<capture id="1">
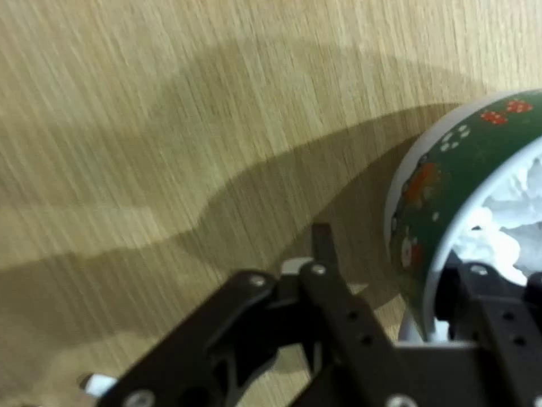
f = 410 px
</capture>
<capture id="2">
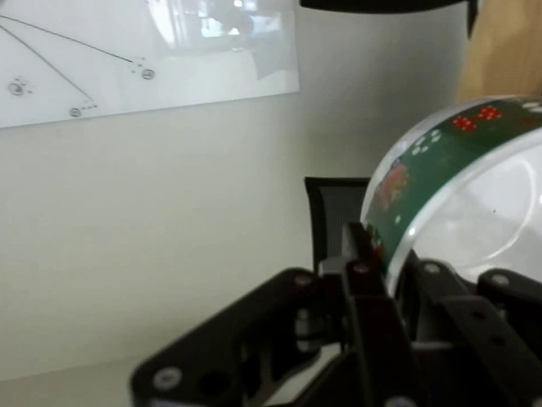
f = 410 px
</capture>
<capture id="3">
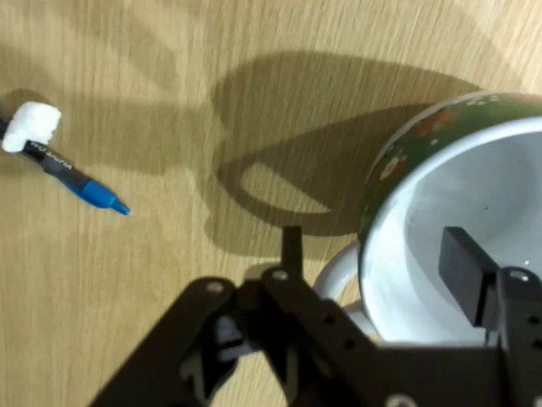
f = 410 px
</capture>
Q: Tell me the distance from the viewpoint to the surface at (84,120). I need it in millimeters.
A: around 237 mm
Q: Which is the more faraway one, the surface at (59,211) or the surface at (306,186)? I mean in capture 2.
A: the surface at (59,211)
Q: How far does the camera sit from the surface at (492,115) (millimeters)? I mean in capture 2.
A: around 136 mm
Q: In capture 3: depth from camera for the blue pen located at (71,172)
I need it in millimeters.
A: around 246 mm
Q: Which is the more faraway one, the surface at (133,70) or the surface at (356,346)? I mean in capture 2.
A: the surface at (133,70)
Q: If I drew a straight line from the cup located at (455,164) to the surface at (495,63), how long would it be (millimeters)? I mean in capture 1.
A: around 82 mm
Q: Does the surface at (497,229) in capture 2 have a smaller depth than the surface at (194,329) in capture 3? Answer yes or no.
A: no
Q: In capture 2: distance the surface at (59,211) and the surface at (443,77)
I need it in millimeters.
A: around 1323 mm
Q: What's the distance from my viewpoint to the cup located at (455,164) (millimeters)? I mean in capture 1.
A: around 132 mm
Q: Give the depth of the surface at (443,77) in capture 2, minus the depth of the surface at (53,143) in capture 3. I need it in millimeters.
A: 1058 mm
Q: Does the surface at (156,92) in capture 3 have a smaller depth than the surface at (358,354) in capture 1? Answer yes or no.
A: no
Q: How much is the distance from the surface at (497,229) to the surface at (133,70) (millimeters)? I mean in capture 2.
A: around 1190 mm
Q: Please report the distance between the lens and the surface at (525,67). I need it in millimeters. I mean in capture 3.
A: around 191 mm
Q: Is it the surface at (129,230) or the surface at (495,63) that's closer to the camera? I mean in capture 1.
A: the surface at (495,63)
